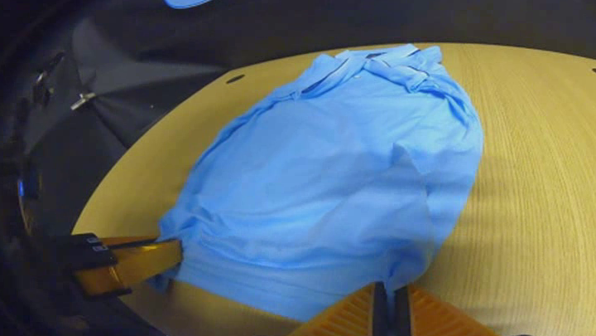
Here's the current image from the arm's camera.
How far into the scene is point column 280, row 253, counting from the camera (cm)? It's roughly 19.1 cm from the lens.
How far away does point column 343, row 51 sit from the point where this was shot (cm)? Its depth is about 60.3 cm.
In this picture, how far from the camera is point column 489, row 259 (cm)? The depth is 11.9 cm.
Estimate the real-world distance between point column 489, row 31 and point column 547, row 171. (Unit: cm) I get 49.7 cm.
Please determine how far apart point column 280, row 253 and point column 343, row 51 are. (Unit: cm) ~61.1 cm
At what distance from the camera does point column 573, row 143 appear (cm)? Looks like 13.6 cm.
